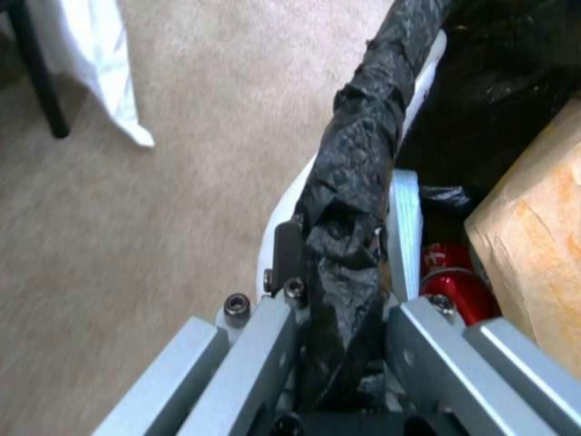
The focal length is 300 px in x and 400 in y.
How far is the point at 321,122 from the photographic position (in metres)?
0.709

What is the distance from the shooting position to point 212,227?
51.2cm

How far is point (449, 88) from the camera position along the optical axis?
17.9 cm

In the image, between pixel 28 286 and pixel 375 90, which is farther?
pixel 28 286

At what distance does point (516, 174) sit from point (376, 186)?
10.0cm

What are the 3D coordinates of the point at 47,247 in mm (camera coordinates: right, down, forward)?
(-351, 34, 424)

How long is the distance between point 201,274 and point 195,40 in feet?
1.501

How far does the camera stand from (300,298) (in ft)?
0.309

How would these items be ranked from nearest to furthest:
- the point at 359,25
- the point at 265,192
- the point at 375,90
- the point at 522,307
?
1. the point at 375,90
2. the point at 522,307
3. the point at 265,192
4. the point at 359,25

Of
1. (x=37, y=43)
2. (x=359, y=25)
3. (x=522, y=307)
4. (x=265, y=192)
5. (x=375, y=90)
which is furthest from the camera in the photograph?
(x=359, y=25)

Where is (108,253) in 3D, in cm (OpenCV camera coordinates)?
(-27.6, 4.2, 44.5)

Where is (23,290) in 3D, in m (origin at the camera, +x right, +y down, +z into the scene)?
(-0.361, 0.076, 0.397)

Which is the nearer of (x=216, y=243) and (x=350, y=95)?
(x=350, y=95)

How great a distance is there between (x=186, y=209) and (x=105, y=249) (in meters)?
0.129

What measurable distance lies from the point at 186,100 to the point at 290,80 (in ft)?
0.857

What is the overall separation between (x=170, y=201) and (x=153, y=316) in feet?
0.498

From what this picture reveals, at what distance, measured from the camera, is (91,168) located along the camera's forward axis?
489 mm

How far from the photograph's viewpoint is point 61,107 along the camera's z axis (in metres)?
0.521

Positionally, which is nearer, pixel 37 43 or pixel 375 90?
pixel 375 90

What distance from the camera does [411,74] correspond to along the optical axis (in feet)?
0.409

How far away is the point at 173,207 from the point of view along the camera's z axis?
0.508 metres

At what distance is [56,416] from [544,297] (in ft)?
1.568

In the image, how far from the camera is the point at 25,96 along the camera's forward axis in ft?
1.664
